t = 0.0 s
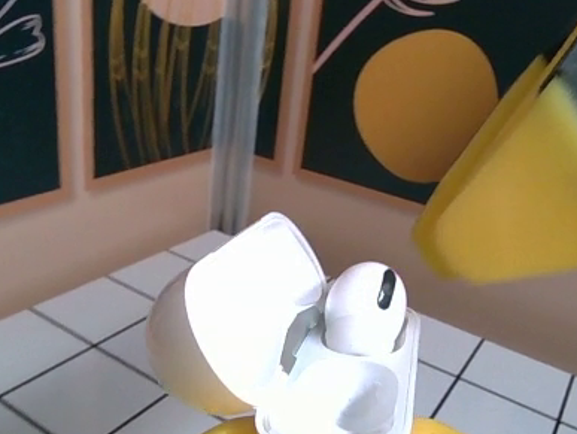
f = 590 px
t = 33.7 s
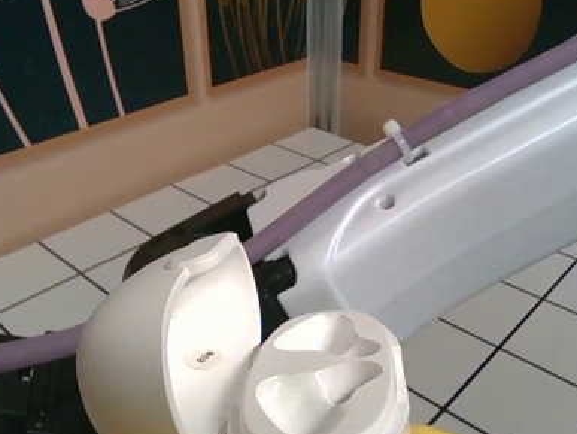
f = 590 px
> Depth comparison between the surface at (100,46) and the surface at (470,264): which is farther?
surface at (100,46)
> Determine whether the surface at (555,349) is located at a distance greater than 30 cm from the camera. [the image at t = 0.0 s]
yes
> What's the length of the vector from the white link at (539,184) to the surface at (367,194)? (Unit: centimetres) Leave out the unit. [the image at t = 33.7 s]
5.3
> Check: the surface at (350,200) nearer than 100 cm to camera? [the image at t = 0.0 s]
yes
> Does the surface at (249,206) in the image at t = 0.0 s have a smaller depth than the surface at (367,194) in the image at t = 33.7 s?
no
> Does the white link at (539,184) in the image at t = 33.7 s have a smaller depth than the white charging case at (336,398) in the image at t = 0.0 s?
no
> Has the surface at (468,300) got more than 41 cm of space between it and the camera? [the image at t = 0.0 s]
yes
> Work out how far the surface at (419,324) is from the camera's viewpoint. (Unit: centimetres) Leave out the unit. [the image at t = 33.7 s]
19.3
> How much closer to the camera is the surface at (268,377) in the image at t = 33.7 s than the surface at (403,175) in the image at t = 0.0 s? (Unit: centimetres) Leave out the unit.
66.4
